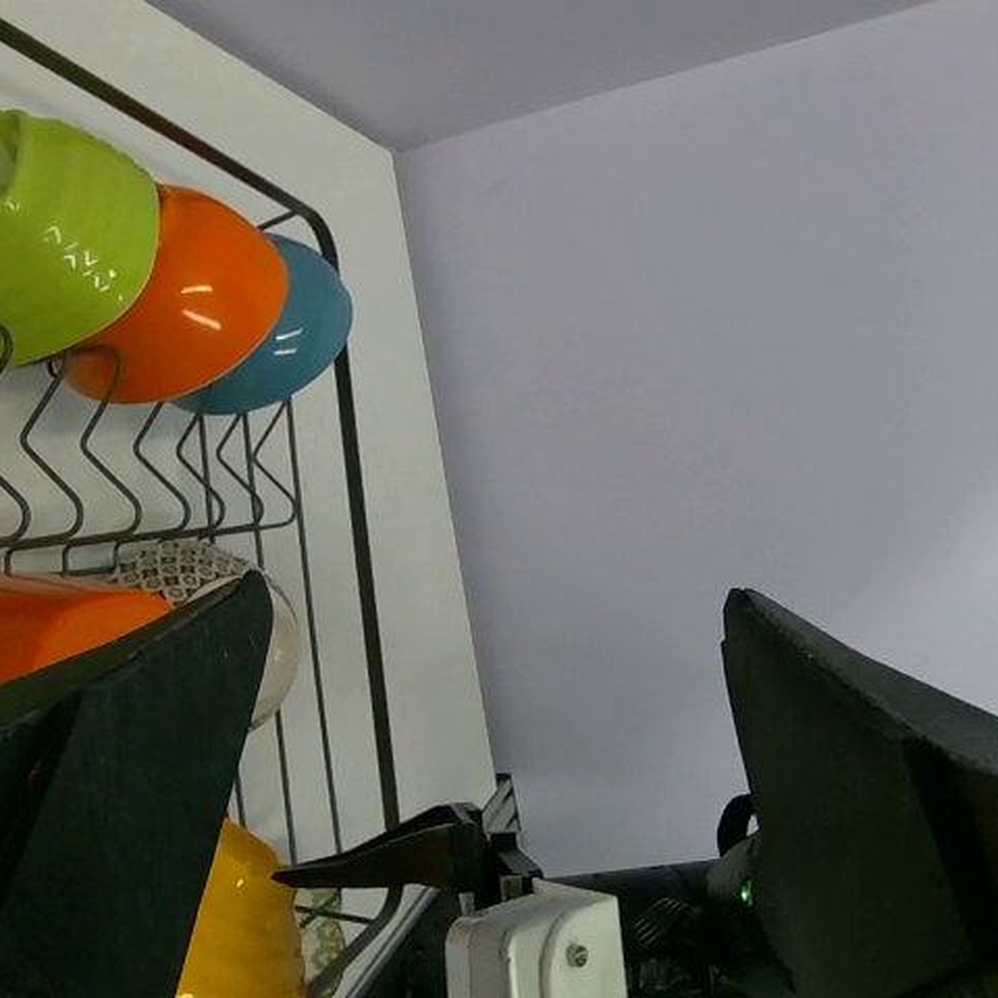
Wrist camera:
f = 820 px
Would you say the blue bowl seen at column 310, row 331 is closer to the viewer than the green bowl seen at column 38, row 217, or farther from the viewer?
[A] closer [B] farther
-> B
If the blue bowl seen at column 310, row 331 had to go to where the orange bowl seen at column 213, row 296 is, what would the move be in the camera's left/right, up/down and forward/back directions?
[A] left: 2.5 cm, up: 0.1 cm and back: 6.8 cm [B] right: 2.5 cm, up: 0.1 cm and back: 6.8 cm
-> A
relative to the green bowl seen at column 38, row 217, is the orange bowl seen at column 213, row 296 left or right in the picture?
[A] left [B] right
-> B
